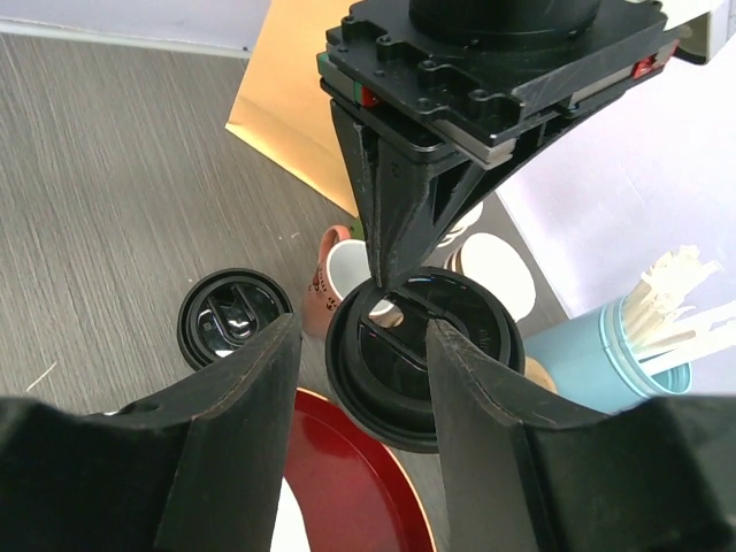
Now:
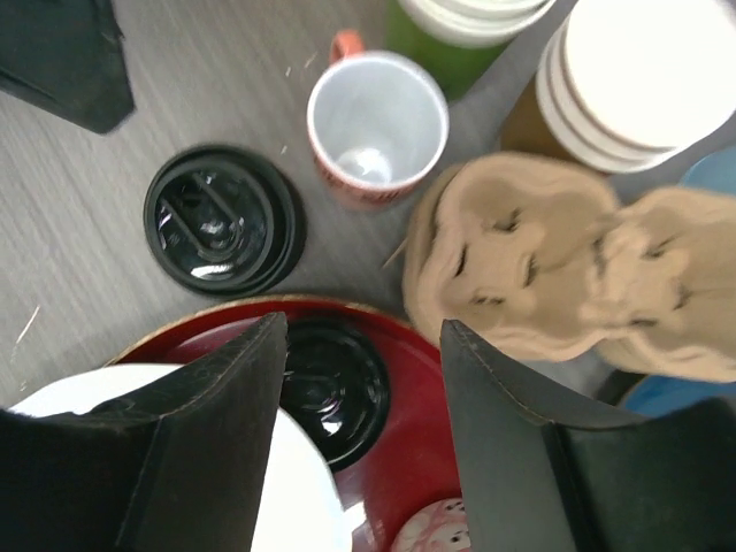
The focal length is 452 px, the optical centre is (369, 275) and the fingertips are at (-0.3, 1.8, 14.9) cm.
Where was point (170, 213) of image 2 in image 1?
[210, 308]
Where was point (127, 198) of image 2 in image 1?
[152, 292]
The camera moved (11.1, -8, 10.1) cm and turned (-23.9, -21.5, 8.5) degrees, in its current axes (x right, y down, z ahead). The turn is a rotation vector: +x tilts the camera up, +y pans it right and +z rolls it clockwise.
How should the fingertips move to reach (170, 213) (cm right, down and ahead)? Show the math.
Match in image 1: (210, 308)
Lens distortion: small
Corrected for the turn = (210, 308) rotated by (23.9, 21.5, -8.5) degrees = (376, 126)
Disparity in x = 376 - 170 = 206 px
Pixels from centre = 376 - 369 = 7 px
Depth = (focal length * move right - pixels from centre * move ahead) / disparity = (452 * 11.1 - 7 * 10.1) / 206 = (5017.2 - 70.7) / 206 = 4946.5 / 206 = 24.0 cm
Right of the camera = (x - centre x) * depth / focal length = (170 - 369) * 24.0 / 452 = -10.6 cm
Down from the camera = (y - centre y) * depth / focal length = (213 - 275) * 24.0 / 452 = -3.3 cm
Offset = (right, down, depth) - fingertips = (-10.6, -3.3, 24.0) - (-0.3, 1.8, 14.9) = (-10.3, -5.1, 9.1) cm
Is that point where the fingertips would close? no
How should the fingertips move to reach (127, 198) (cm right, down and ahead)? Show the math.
Match in image 1: (152, 292)
Lens distortion: small
Corrected for the turn = (152, 292) rotated by (23.9, 21.5, -8.5) degrees = (322, 121)
Disparity in x = 322 - 127 = 195 px
Pixels from centre = 322 - 369 = -47 px
Depth = (focal length * move right - pixels from centre * move ahead) / disparity = (452 * 11.1 - (-47) * 10.1) / 195 = (5017.2 - (-474.7)) / 195 = 5491.9 / 195 = 28.2 cm
Right of the camera: about -15.3 cm
Down from the camera: about -4.9 cm
Offset = (right, down, depth) - fingertips = (-15.3, -4.9, 28.2) - (-0.3, 1.8, 14.9) = (-15.0, -6.7, 13.3) cm
Is that point where the fingertips would close? no
